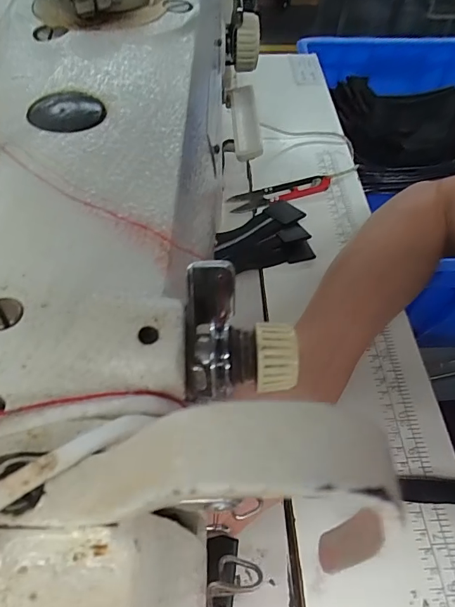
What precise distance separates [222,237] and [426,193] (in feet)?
0.570

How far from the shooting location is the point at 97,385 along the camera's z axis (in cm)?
7.5

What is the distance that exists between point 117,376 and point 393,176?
0.815 metres

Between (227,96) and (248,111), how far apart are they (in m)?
0.029

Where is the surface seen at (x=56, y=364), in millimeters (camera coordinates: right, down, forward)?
(-30, 11, 75)

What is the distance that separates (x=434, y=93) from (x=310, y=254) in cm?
66.5

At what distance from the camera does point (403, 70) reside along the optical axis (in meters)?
0.798

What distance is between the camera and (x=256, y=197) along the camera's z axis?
0.425 metres

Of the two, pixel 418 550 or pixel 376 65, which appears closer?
pixel 418 550

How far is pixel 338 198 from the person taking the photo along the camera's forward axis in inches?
16.93

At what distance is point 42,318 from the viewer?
8.0 centimetres

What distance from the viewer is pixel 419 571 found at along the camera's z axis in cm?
24.5

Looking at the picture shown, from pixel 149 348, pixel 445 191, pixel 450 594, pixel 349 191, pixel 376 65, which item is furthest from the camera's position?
pixel 376 65

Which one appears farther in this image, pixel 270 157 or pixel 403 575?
pixel 270 157

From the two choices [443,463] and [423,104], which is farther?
[423,104]

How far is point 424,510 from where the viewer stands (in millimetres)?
263

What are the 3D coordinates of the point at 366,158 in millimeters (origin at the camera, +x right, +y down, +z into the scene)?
(238, -249, 735)

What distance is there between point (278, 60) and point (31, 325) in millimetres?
639

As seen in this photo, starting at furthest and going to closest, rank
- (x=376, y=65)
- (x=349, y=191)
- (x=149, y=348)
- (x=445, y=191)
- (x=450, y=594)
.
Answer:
(x=376, y=65) → (x=349, y=191) → (x=445, y=191) → (x=450, y=594) → (x=149, y=348)

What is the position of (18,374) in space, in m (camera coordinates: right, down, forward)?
(-0.036, 0.012, 0.073)

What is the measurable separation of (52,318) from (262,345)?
0.136ft

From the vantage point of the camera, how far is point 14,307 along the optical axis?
0.266ft

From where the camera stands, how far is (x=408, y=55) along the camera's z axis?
0.786 m
